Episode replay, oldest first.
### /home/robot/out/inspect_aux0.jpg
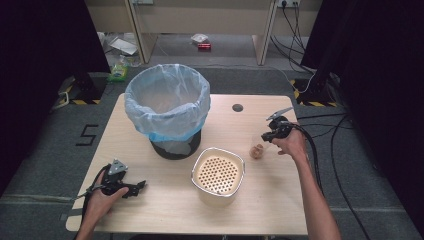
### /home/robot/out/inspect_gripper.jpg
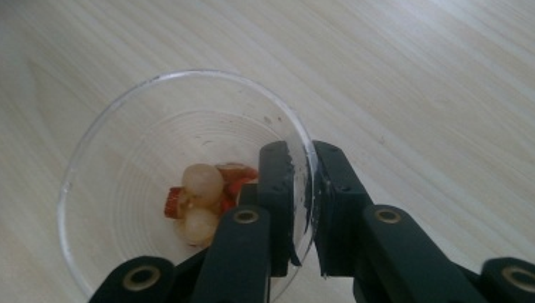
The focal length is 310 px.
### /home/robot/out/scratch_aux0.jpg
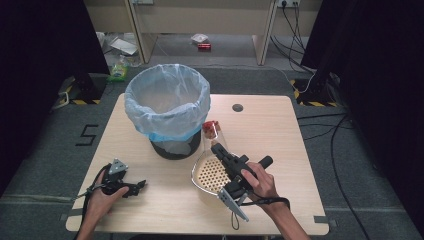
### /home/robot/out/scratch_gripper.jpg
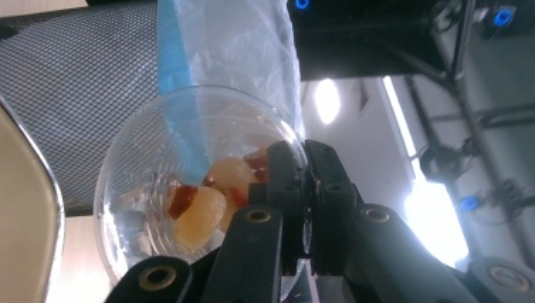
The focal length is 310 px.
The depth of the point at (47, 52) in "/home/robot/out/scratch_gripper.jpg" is 22.4 cm.
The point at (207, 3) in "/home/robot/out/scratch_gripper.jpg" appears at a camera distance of 20.4 cm.
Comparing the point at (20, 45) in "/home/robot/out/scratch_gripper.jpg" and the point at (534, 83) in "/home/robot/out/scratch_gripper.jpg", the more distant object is the point at (534, 83) in "/home/robot/out/scratch_gripper.jpg".
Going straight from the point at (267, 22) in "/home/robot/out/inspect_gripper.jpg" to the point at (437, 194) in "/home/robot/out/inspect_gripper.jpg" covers 15.6 cm.
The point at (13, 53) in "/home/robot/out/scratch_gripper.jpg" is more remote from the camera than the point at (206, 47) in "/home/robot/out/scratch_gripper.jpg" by 3.2 cm.
